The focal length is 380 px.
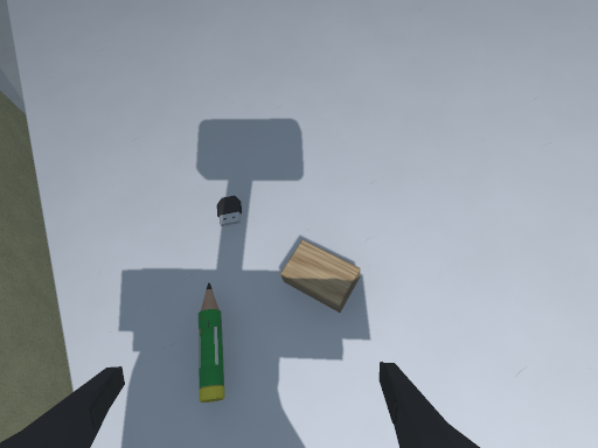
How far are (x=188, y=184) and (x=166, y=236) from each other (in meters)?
0.055

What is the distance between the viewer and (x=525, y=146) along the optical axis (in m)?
0.332

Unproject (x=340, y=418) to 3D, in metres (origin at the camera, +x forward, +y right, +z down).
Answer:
(0.249, 0.027, 0.128)

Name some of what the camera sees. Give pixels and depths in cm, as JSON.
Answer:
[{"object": "marker", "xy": [210, 350], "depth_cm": 26.5}, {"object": "plug", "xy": [229, 210], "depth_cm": 33.1}, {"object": "block", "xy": [321, 275], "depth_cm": 27.7}]

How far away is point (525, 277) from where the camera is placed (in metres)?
0.278

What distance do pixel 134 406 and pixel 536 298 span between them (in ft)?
0.971

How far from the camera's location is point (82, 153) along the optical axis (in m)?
0.400

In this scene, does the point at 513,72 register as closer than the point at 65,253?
No

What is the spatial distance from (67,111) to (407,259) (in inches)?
16.10

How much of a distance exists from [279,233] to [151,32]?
35.3 centimetres

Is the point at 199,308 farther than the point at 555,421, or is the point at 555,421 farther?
the point at 199,308

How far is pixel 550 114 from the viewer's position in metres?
0.344

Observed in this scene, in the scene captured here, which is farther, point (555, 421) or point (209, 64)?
point (209, 64)

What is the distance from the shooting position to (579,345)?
251mm

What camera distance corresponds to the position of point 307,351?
272mm

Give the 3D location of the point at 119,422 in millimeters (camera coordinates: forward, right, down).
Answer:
(266, -126, 140)

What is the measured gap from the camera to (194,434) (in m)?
0.256

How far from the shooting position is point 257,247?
1.044ft
